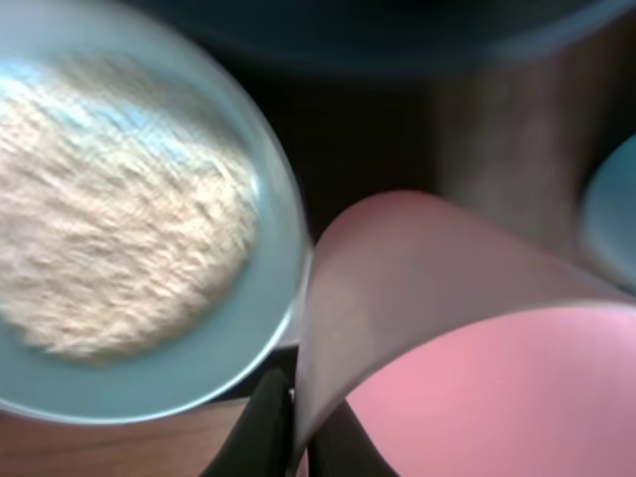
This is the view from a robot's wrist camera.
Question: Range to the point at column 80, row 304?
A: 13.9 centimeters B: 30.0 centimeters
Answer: A

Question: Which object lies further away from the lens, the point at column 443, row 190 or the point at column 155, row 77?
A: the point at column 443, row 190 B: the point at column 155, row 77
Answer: A

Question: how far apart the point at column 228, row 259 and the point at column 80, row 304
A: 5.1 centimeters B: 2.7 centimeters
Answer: A

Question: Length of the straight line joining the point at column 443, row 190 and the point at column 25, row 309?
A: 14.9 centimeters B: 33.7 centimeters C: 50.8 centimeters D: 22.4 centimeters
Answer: A

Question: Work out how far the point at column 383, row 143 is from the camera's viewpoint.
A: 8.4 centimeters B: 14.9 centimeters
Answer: B

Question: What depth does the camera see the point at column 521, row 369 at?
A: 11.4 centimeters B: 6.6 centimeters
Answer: A

